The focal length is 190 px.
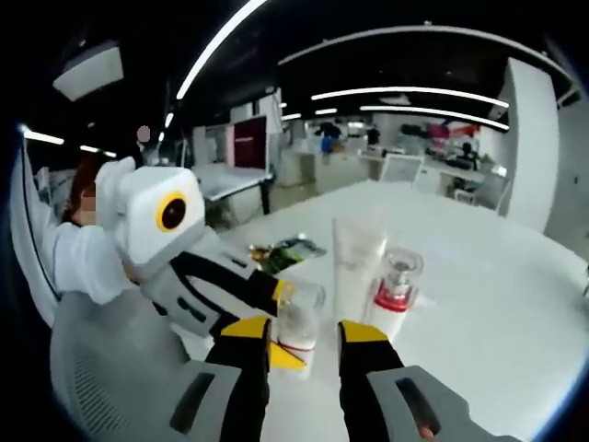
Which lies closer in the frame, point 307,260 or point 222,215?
point 307,260

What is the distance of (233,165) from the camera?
849 mm

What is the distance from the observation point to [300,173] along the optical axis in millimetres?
3618

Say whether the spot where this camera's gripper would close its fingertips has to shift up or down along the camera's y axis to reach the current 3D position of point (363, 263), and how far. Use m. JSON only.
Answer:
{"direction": "up", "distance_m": 0.022}

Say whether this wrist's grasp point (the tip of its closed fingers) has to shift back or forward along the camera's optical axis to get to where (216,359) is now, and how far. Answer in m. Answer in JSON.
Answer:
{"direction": "back", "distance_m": 0.068}

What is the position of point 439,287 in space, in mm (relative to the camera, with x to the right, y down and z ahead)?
(276, 119, 324)

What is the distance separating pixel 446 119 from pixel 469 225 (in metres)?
3.949

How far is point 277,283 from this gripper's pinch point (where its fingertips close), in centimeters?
4.4

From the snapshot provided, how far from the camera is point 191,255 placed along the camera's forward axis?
0.141 meters

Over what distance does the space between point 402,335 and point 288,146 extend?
3.799 m

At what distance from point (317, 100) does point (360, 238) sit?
15.717ft

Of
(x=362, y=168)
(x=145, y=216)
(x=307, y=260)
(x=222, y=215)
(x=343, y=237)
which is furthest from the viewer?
(x=362, y=168)

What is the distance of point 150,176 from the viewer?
9.7 cm

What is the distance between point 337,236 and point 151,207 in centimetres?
16.8

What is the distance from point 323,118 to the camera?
4035mm

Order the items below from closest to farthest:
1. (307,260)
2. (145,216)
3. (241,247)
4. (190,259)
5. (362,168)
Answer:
(145,216)
(190,259)
(307,260)
(241,247)
(362,168)

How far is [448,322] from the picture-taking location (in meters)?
0.245

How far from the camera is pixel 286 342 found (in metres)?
0.115

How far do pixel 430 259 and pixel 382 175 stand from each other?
1.469 m

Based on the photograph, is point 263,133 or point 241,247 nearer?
point 241,247

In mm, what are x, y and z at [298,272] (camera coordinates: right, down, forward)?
(-16, 89, 411)

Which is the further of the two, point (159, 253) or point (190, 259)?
point (190, 259)

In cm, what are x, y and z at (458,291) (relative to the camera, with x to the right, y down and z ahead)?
(31.9, 12.8, 30.2)

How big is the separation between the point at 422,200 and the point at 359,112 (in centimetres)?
382.3

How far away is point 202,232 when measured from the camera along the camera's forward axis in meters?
0.151

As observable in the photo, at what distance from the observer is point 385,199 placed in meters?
0.828

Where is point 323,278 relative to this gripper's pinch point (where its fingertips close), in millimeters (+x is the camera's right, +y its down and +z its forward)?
(24, 43, 262)
